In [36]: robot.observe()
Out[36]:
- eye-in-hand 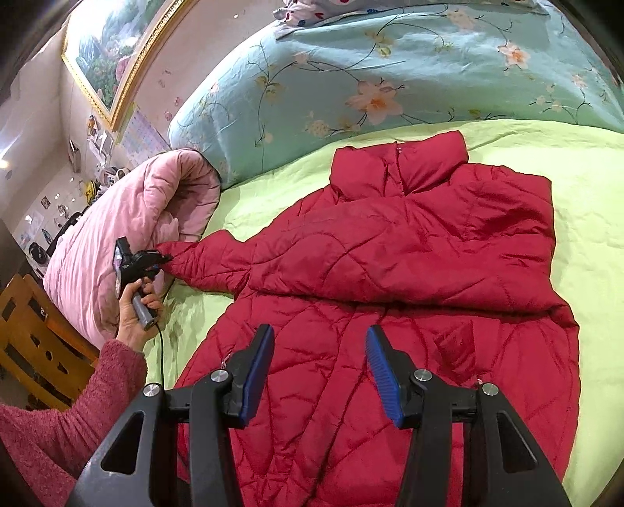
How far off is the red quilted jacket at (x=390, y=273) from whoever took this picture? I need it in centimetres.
approx. 22.4cm
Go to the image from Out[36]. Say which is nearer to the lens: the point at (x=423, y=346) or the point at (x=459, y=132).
the point at (x=423, y=346)
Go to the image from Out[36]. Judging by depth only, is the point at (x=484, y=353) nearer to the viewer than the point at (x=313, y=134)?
yep
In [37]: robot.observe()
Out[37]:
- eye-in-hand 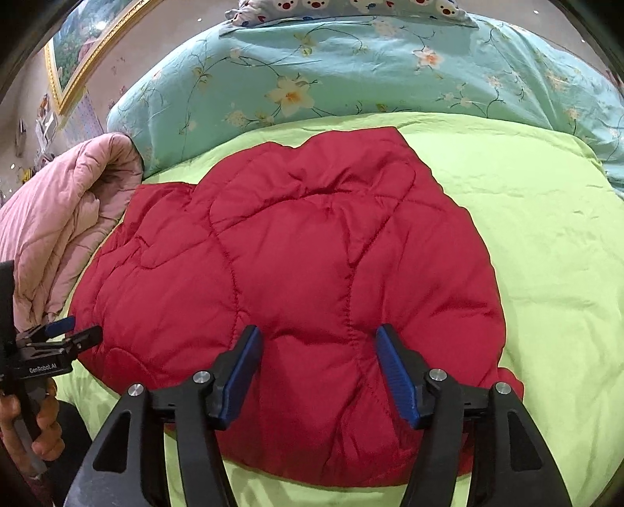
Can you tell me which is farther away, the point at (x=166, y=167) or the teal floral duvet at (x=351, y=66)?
the point at (x=166, y=167)
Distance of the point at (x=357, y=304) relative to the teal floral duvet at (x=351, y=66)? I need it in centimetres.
approx. 49.6cm
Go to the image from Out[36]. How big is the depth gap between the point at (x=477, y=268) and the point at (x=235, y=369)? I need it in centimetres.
approx. 10.4cm
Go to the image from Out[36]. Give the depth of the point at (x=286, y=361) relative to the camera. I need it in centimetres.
approx. 26.5cm
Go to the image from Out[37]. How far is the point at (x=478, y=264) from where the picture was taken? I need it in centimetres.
approx. 11.4cm
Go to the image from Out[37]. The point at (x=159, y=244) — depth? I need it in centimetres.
approx. 18.4cm
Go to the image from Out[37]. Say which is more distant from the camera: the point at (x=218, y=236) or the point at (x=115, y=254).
the point at (x=115, y=254)
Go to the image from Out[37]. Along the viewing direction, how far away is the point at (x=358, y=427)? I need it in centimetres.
approx. 8.9cm
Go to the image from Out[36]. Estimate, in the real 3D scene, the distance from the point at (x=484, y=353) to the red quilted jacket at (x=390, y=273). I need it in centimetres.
approx. 11.7cm
